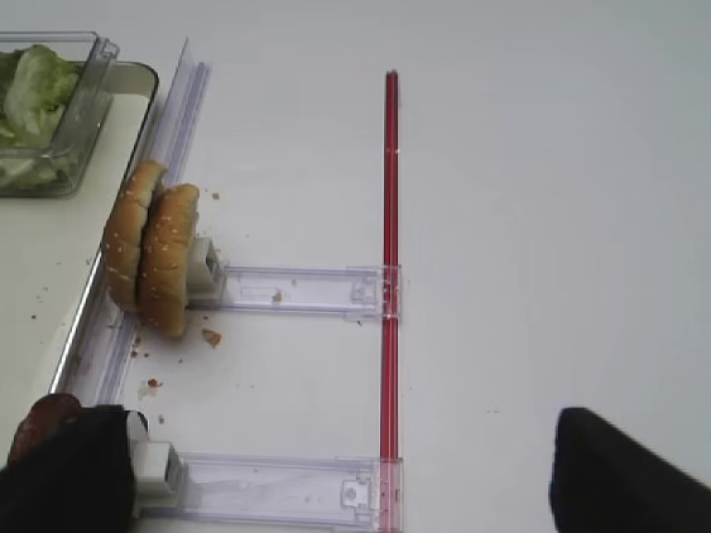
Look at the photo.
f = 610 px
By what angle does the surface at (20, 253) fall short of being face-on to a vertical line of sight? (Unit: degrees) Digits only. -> 0
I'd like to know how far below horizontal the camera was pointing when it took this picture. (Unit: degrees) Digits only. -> 54
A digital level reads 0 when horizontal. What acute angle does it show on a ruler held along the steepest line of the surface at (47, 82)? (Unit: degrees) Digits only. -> 39
